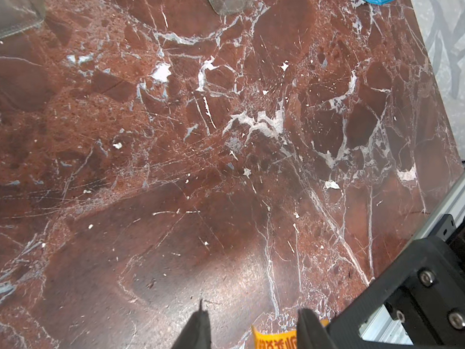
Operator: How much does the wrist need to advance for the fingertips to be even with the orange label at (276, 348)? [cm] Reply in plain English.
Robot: Ignoring sideways offset, the orange label at (276, 348) is ahead of the fingertips along the gripper's axis by 1.0 centimeters.
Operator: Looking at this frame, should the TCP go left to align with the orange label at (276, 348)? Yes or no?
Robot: no
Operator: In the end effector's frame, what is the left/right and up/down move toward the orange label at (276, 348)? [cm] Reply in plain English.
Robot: In the tool frame, pointing the fingers straight at the orange label at (276, 348) calls for a shift of 1.0 centimeters to the right and 3.0 centimeters down.
